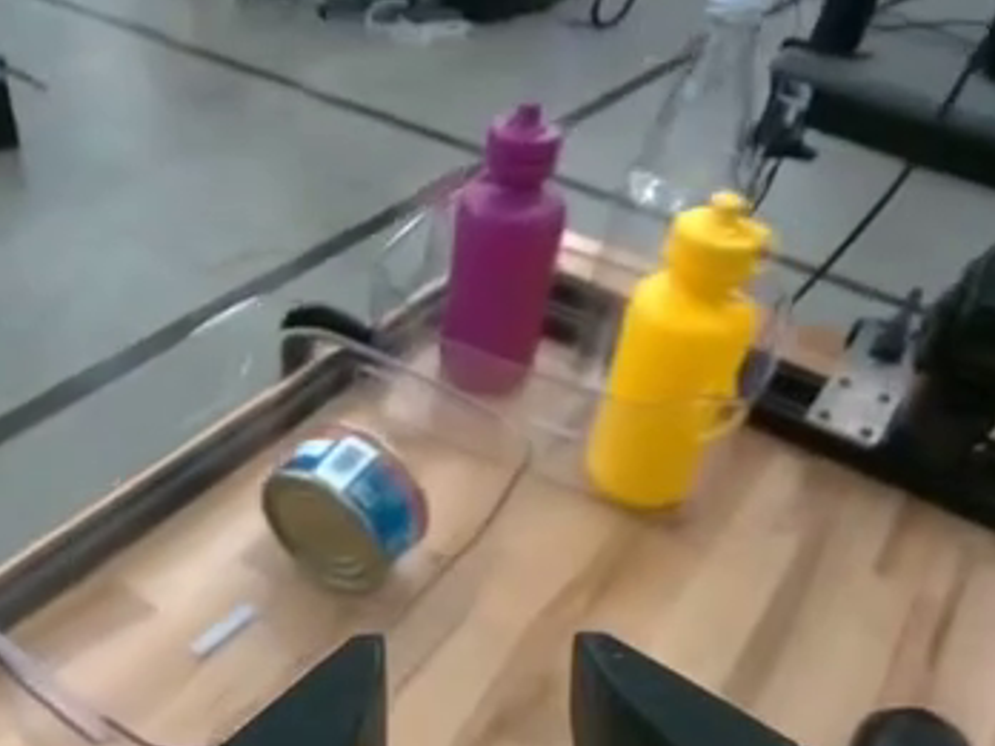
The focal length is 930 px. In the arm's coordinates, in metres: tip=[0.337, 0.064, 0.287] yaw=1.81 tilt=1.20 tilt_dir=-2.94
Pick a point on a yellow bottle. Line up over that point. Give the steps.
Yellow bottle: pixel (690, 315)
Spot straight below the gripper: below the image
Offset right in the image ~ 0.164 m
Offset up in the image ~ 0.382 m
Image right, in the arm's axes = (cos(yaw), sin(yaw)) = (cos(1.81), sin(1.81)) = (-0.237, 0.972)
Image up, in the arm's axes = (-sin(yaw), cos(yaw)) = (-0.972, -0.237)
Move = offset right * image right + offset up * image up = 0.164 * (-0.237, 0.972) + 0.382 * (-0.972, -0.237) = (-0.410, 0.069) m
Target = tip + move = (0.337, 0.064) + (-0.410, 0.069) = (-0.073, 0.133) m
Length of the move = sqrt((-0.410)**2 + 0.069**2) = 0.416 m
Lined up already (within 0.02 m)? 0.416 >= 0.02, so no
